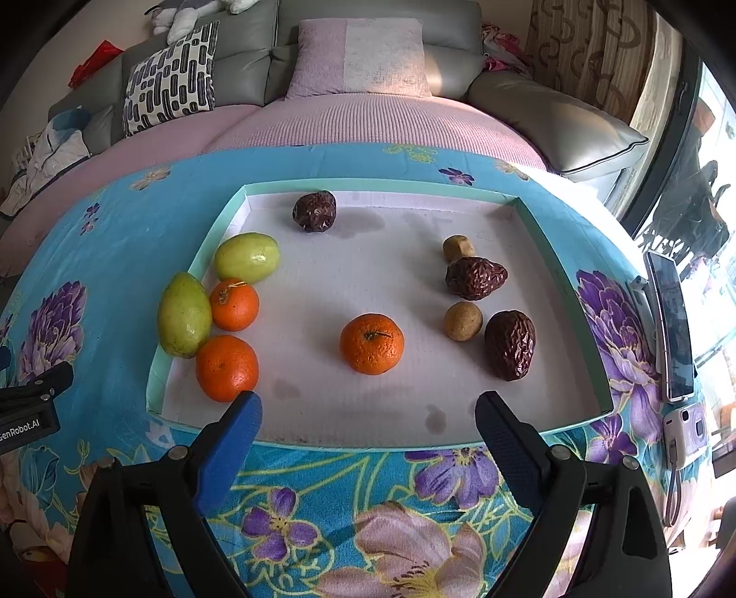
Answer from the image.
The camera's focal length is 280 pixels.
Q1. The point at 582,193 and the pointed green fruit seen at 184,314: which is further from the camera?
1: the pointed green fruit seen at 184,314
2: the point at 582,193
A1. 2

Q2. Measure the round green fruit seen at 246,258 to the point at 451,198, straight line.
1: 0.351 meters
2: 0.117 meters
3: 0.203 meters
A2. 3

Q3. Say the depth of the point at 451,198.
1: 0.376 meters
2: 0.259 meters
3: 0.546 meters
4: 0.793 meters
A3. 2

